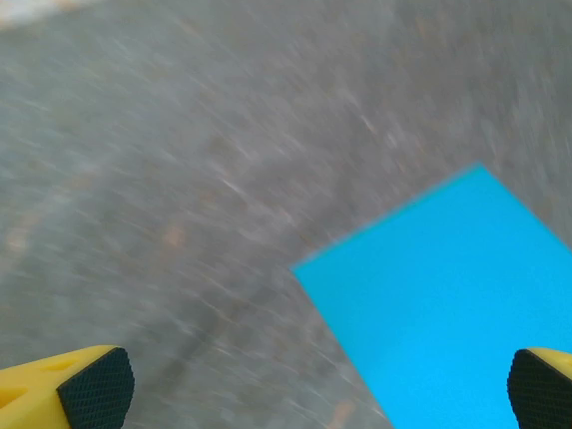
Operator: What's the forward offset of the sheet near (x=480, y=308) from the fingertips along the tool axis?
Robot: 0.150 metres
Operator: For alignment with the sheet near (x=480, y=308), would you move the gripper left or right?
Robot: Right
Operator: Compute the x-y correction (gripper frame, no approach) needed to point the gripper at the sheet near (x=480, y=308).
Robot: 0.112 metres right, then 0.102 metres down
